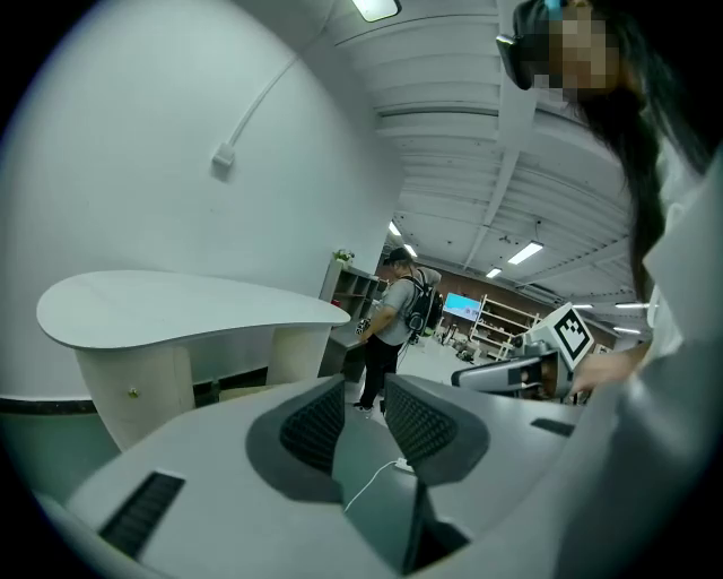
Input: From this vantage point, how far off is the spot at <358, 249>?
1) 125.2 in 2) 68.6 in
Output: 2
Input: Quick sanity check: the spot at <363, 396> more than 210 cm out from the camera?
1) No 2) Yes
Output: 1
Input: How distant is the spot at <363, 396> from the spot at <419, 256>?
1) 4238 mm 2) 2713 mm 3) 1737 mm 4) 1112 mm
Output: 1
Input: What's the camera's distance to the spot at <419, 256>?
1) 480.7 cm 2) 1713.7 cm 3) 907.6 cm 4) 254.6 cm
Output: 1
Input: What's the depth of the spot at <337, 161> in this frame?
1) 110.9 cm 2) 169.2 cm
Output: 1
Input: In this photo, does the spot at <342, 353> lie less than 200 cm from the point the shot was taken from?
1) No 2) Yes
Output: 2
